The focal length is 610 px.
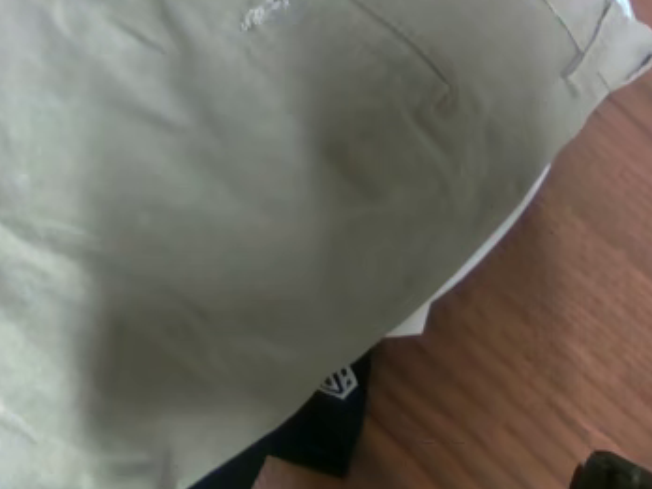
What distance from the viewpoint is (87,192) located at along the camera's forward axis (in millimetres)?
169

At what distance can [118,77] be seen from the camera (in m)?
0.182

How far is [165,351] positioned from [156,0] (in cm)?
11.1

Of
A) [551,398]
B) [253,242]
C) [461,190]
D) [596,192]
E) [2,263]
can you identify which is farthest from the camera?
[596,192]

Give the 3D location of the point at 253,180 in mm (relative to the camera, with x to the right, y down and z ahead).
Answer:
(-23, -20, 192)

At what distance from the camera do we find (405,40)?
0.229 m

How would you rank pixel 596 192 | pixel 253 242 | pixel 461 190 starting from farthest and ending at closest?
pixel 596 192 > pixel 461 190 > pixel 253 242

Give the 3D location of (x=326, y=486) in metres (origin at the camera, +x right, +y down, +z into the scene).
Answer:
(0.000, 0.088, 0.218)

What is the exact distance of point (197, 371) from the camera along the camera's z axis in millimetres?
175

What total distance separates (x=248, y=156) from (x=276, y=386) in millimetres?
74

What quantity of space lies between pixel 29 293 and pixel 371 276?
4.18 inches

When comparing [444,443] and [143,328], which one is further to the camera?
[444,443]

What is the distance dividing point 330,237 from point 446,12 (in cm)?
10.4

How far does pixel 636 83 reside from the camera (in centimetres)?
29.8

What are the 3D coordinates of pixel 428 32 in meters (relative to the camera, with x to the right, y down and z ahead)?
(0.038, -0.079, 0.234)

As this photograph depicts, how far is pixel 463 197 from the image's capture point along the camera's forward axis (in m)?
0.228

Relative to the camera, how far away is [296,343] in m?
0.193

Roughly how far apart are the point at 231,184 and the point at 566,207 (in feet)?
0.518

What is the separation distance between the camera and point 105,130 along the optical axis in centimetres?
17.6

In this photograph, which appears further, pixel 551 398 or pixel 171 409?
pixel 551 398

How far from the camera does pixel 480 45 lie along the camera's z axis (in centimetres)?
24.2
